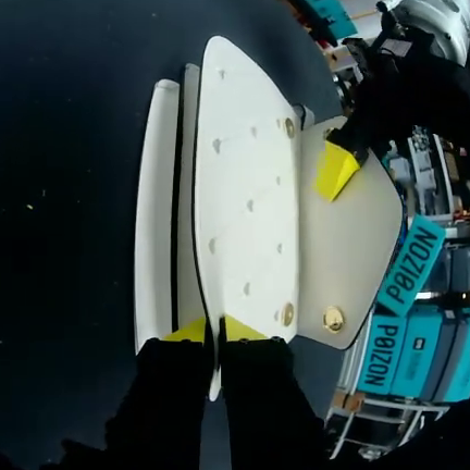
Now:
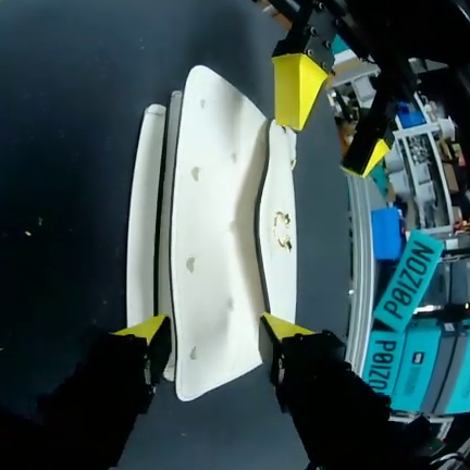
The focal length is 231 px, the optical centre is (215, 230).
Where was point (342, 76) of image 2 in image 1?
[343, 62]
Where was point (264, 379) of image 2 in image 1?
hidden
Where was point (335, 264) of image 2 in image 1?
hidden
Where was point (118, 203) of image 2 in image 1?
[129, 174]
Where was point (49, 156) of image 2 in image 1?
[54, 124]
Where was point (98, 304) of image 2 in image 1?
[108, 284]
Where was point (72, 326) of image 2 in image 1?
[79, 311]
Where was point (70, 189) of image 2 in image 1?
[76, 159]
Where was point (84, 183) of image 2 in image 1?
[92, 152]
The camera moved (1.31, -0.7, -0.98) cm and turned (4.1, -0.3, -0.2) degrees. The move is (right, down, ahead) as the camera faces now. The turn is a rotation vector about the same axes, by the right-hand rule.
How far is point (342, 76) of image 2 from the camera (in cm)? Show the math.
Match in image 1: (343, 62)
Lens distortion: too large to triangulate
Depth ≈ 244.0 cm
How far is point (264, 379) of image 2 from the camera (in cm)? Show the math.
Match in image 1: hidden, so can't triangulate
Depth ≈ 22.1 cm
